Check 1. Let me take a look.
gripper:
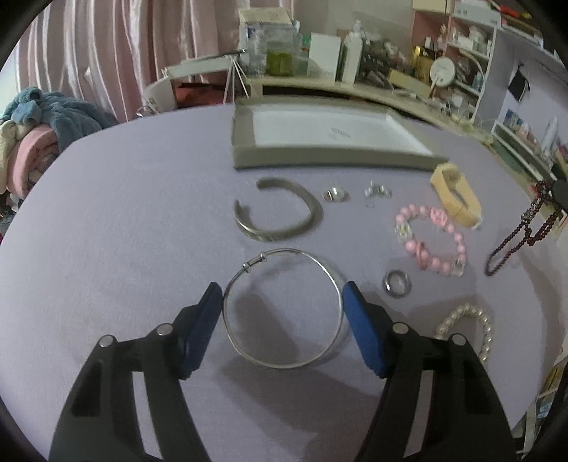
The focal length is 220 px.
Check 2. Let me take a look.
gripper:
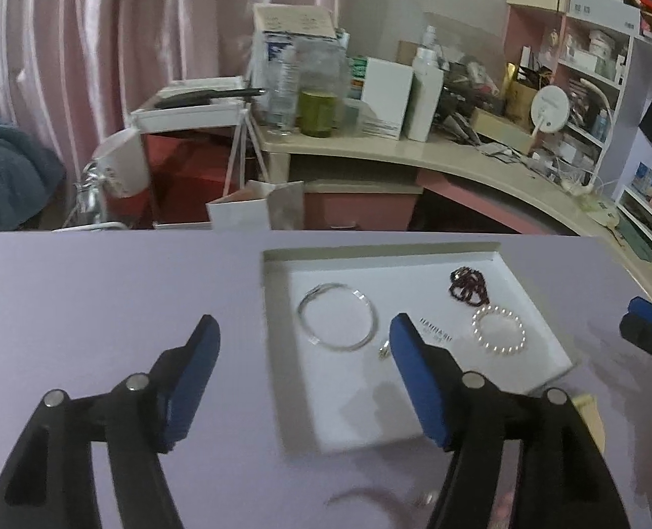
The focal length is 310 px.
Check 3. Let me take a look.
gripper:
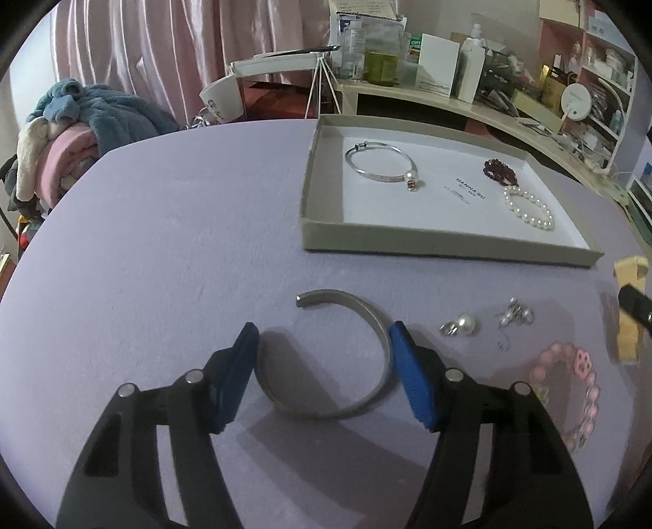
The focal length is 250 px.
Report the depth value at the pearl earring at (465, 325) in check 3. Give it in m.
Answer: About 0.118m.
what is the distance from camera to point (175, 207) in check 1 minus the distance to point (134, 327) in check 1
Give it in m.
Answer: by 0.071m
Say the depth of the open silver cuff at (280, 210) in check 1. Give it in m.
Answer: Approximately 0.183m.
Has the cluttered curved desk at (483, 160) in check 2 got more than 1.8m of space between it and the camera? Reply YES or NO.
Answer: NO
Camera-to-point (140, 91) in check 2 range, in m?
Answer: Roughly 0.675m.
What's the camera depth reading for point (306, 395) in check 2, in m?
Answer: Estimated at 0.214m.
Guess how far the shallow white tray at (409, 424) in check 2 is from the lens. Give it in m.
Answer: 0.204m from the camera.
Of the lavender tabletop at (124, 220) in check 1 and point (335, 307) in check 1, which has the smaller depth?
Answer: Pretty sure it's point (335, 307) in check 1.
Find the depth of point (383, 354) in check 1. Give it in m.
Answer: Point (383, 354) in check 1 sits about 0.064m away.
